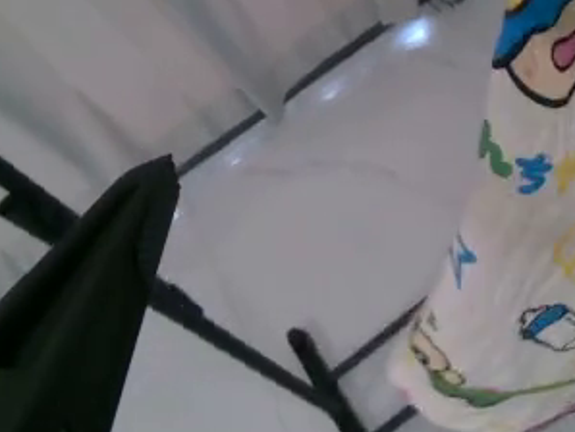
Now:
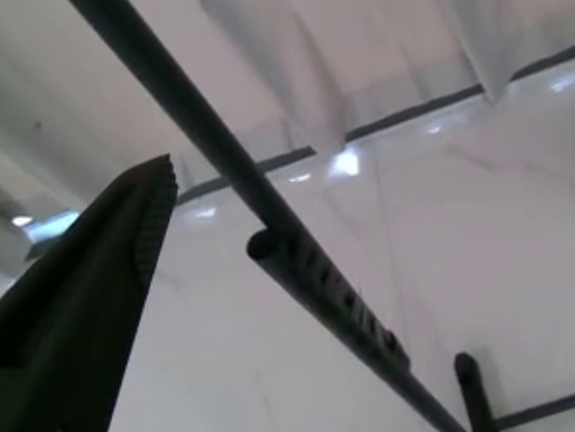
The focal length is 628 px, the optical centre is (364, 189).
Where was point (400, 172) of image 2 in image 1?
[211, 203]
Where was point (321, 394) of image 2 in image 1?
[184, 413]
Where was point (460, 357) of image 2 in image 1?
[291, 332]
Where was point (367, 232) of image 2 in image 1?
[194, 262]
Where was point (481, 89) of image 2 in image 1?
[262, 114]
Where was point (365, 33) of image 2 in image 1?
[144, 90]
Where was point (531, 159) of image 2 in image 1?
[316, 158]
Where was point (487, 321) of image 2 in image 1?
[309, 298]
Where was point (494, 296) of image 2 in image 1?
[311, 276]
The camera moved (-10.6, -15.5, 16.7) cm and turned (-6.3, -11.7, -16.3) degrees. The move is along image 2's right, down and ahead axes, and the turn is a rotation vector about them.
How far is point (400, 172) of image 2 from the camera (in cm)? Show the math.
Same point in image 1: (211, 203)
Lens distortion: small
Without the rotation = (211, 203) rotated by (6.3, 11.7, 16.3) degrees = (352, 110)
Disparity in y = 110 - 172 = -62 px
Pixels from centre = 110 - 189 = -79 px
Depth = (focal length × move down - pixels from centre × move ahead) / disparity = (628 × (-15.5) - (-79) × 16.7) / (-62) = (-9734 - (-1319.3)) / (-62) = -8414.7 / (-62) = 135.7 cm
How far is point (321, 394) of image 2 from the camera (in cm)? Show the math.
Same point in image 1: (184, 413)
Lens distortion: small
Without the rotation = (184, 413) rotated by (6.3, 11.7, 16.3) degrees = (277, 293)
Disparity in y = 293 - 394 = -101 px
Pixels from centre = 293 - 189 = 104 px
Depth = (focal length × move down - pixels from centre × move ahead) / disparity = (628 × (-15.5) - 104 × 16.7) / (-101) = (-9734 - 1736.8) / (-101) = -11470.8 / (-101) = 113.6 cm
